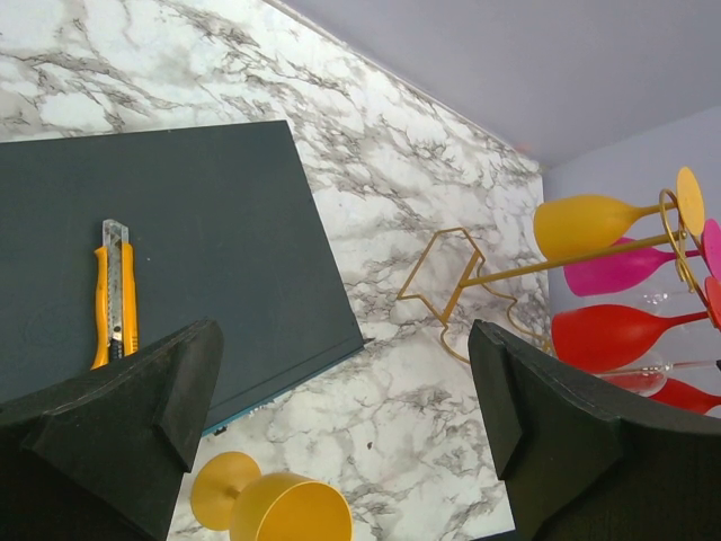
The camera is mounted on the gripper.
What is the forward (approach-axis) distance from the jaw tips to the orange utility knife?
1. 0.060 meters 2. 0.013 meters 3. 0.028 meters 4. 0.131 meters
4.
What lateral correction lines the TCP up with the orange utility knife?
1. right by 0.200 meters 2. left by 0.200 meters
2.
